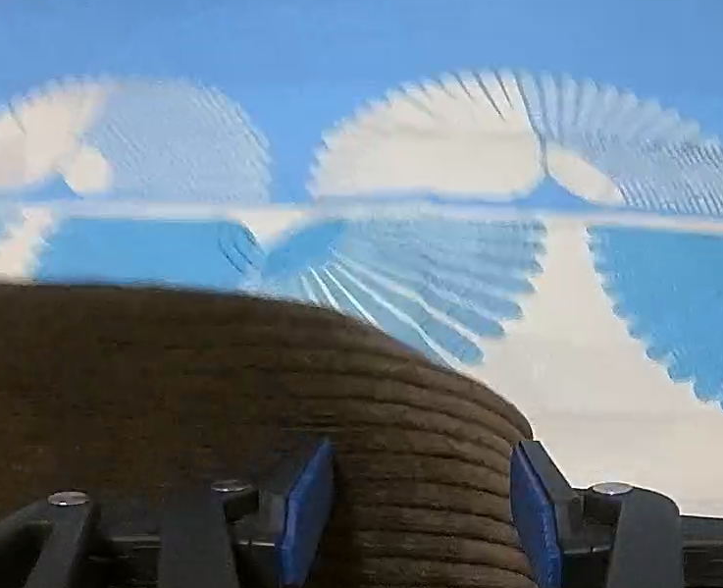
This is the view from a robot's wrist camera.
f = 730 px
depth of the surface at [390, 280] I'd estimate 14.3in.
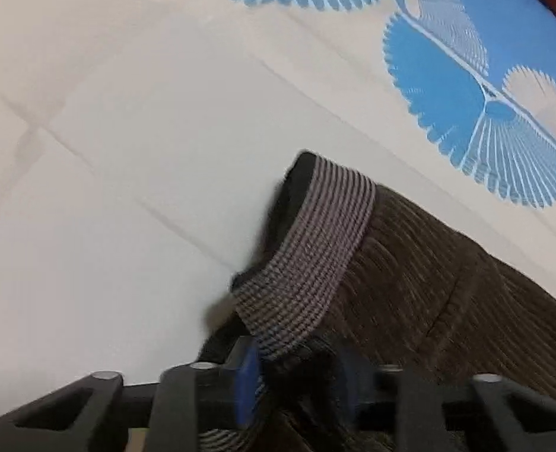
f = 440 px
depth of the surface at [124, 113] I'd estimate 10.7in.
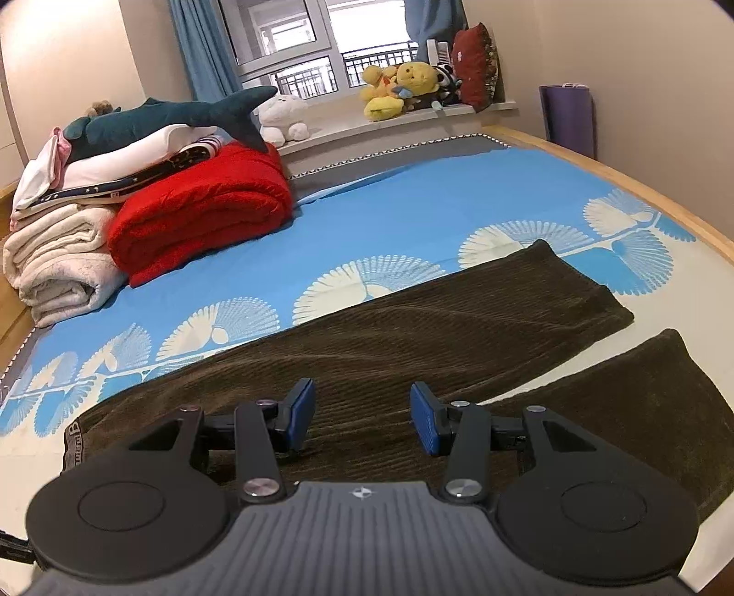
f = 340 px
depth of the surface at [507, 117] I'd estimate 49.4in.
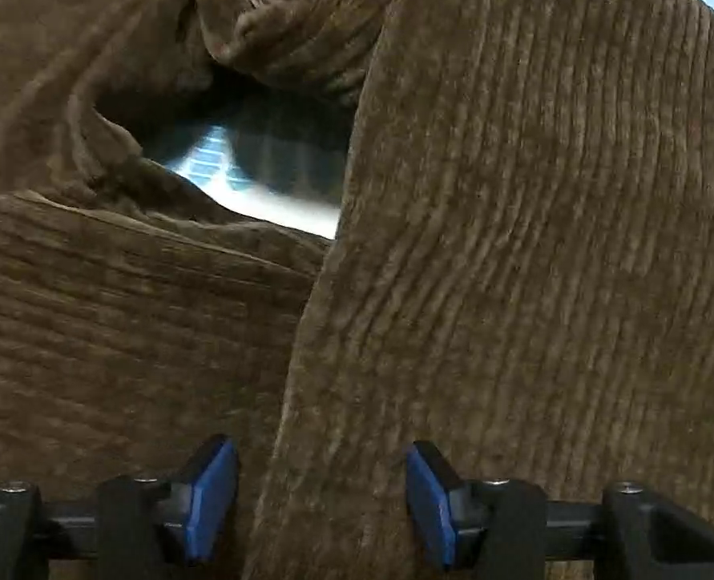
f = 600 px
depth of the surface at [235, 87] I'd estimate 8.9in.
